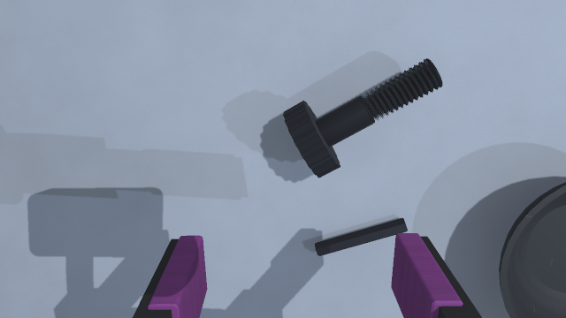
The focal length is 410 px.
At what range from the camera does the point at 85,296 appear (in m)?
0.264

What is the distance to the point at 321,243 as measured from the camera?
0.232 metres

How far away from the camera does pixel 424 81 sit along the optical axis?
18.9 cm

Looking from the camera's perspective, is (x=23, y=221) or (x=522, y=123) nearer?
(x=522, y=123)

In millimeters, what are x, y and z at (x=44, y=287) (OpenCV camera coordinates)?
(-156, 84, 266)

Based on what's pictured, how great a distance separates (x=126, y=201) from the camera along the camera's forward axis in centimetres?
24.6

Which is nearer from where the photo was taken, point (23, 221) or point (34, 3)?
point (34, 3)

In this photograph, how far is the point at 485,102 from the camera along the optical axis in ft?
0.690

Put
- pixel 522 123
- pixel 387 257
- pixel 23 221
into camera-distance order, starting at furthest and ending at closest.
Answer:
1. pixel 23 221
2. pixel 387 257
3. pixel 522 123

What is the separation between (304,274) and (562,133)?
158 millimetres

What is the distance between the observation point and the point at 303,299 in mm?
246

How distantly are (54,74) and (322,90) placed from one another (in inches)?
6.10

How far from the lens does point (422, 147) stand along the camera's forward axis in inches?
8.61

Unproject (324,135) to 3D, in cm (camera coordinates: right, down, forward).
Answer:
(2.0, -1.1, 19.7)

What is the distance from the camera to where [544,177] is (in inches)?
8.45

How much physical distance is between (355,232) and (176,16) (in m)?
0.155

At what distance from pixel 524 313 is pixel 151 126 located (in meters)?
0.225
